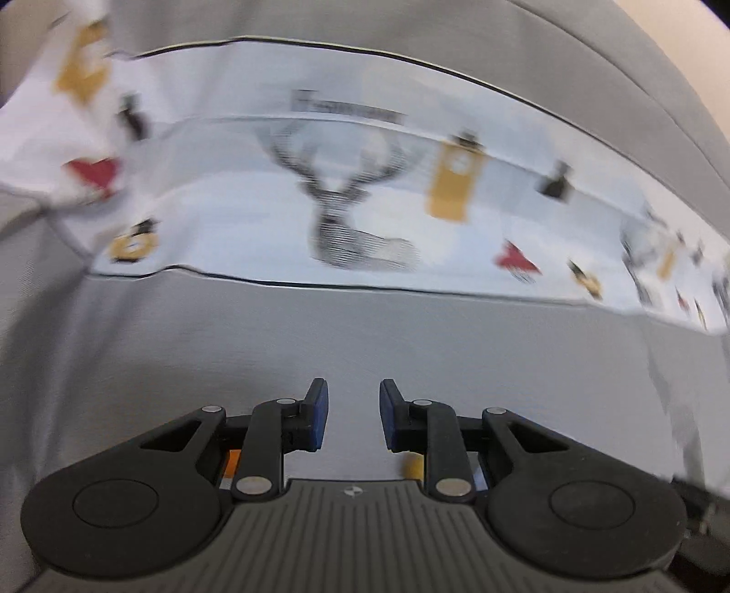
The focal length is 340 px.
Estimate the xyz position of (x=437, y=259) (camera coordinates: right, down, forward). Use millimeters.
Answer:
(95, -55, 394)

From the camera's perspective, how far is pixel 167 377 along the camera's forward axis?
239 mm

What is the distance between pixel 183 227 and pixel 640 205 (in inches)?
28.35

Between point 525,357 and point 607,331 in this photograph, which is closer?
point 525,357

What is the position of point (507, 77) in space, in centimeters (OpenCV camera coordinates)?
(18.5, -28.1, 31.8)

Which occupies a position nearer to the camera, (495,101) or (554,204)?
(495,101)

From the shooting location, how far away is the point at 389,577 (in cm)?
3.9

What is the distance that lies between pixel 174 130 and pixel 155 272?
0.169 m

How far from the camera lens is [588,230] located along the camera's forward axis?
1.558ft

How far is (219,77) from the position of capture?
27.8 centimetres

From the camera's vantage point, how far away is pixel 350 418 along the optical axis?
0.871ft

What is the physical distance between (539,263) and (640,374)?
242 mm

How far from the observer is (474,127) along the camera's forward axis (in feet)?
1.195

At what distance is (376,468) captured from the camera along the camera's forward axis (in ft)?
0.808

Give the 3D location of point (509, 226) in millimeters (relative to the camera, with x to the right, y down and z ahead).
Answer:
(224, -115, 454)

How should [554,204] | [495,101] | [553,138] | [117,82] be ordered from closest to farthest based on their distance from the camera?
[117,82] < [495,101] < [553,138] < [554,204]

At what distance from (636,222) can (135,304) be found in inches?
30.27

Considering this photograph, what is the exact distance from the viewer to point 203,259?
0.997ft

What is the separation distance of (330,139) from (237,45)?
6.23 inches

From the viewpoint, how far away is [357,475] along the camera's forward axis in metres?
0.240

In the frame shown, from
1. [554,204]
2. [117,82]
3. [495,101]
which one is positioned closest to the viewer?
[117,82]

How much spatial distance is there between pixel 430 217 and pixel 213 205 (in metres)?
0.270

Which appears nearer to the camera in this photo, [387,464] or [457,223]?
[387,464]
